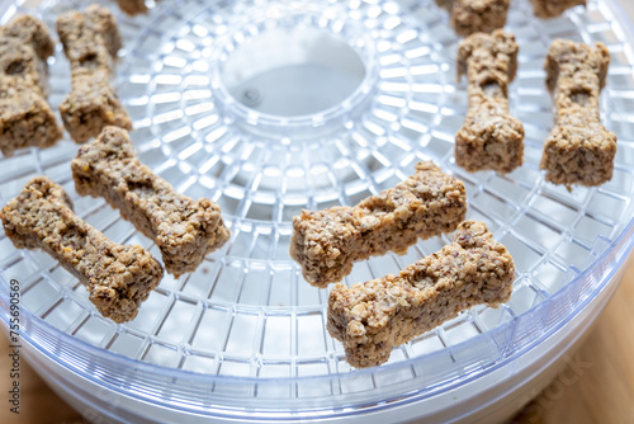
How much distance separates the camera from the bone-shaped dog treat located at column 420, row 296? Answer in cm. Its depth is about 46.4cm.
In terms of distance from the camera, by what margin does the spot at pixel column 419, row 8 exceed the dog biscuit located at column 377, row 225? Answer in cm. I'd say 10.4cm.
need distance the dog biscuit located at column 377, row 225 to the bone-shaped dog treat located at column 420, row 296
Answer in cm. Best guess: 3.8cm.
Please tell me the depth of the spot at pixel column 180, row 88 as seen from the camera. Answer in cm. About 55.4cm from the camera.
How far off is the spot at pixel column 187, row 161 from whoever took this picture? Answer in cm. Depth: 53.1cm.
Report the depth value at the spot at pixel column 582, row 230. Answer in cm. The depth is 51.2cm.
